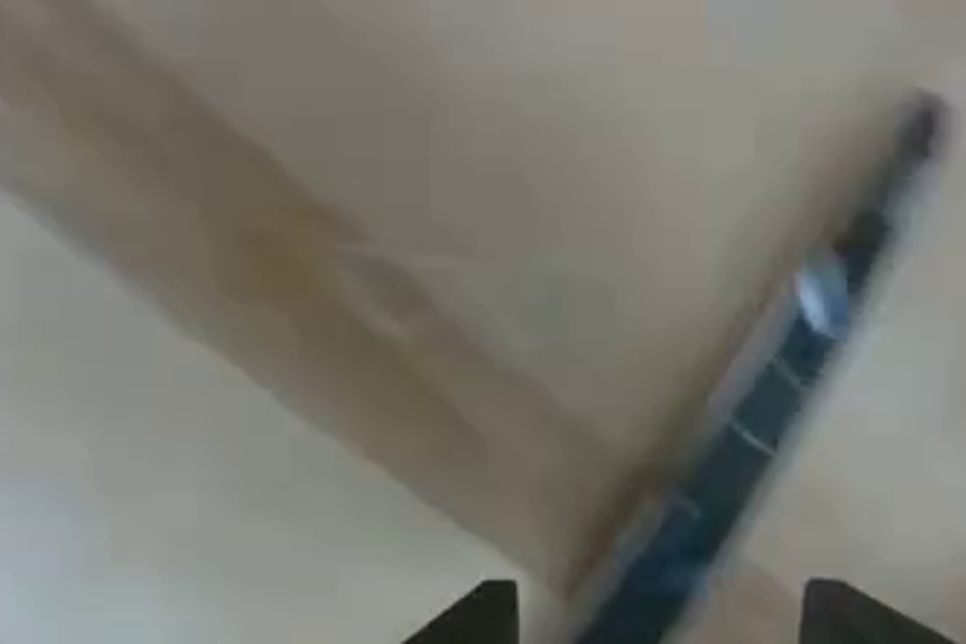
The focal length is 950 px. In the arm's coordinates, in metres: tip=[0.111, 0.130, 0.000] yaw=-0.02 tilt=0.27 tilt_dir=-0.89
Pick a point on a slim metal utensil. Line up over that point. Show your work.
Slim metal utensil: at (755, 465)
Going straight down, the gripper lands at: (623, 506)
Gap right in the image ≈ 0.018 m
Gap up in the image ≈ 0.003 m
Image right, in the arm's axes = (cos(yaw), sin(yaw)) = (cos(-0.02), sin(-0.02)) = (1.000, -0.020)
Image up, in the arm's axes = (-sin(yaw), cos(yaw)) = (0.020, 1.000)
Move = gap right × image right + gap up × image up = 0.018 × (1.000, -0.020) + 0.003 × (0.020, 1.000) = (0.018, 0.003) m
Target = tip + move = (0.111, 0.130) + (0.018, 0.003) = (0.129, 0.133) m
Distance to move = √(0.018² + 0.003²) = 0.018 m
Lined up already (within 0.02 m)? 0.018 < 0.02, so yes
